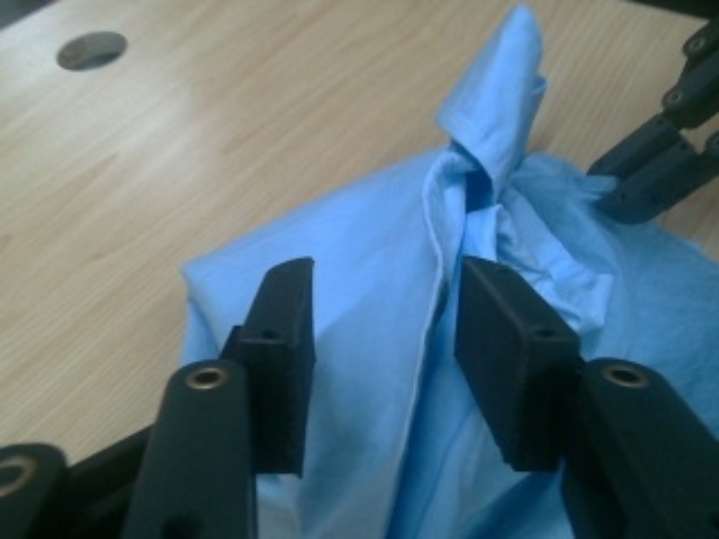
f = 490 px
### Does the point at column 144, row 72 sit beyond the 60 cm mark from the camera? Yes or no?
No

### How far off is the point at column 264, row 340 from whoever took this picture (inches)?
The z-distance from the camera to the point at column 264, row 340 is 3 in.

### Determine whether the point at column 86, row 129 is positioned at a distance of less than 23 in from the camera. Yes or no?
Yes

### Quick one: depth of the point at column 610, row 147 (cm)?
The point at column 610, row 147 is at a depth of 27 cm.

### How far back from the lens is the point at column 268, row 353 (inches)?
The depth of the point at column 268, row 353 is 3 in.

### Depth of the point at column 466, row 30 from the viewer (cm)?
From the lens, the point at column 466, row 30 is about 34 cm away.

